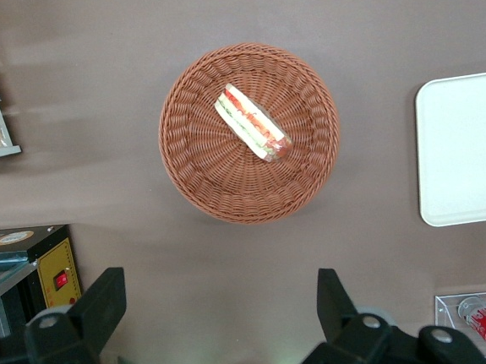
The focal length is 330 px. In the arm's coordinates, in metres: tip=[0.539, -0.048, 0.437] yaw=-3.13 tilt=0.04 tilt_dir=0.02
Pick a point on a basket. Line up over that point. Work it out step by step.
Basket: pixel (239, 188)
Spot straight below the gripper: (248, 158)
Offset right in the picture ~ -0.017 m
Offset up in the picture ~ -0.056 m
Picture right, in the arm's axes = (cos(yaw), sin(yaw)) = (cos(-3.13), sin(-3.13)) = (-1.000, -0.012)
Picture up, in the arm's axes = (-sin(yaw), cos(yaw)) = (0.012, -1.000)
Move = offset right * picture right + offset up * picture up = -0.017 * (-1.000, -0.012) + (-0.056) * (0.012, -1.000) = (0.016, 0.056) m
Goal = tip + move = (0.539, -0.048) + (0.016, 0.056) = (0.555, 0.008) m
Distance to move = sqrt(0.016**2 + 0.056**2) = 0.058 m
Lined up already (within 0.02 m)? 0.058 >= 0.02, so no
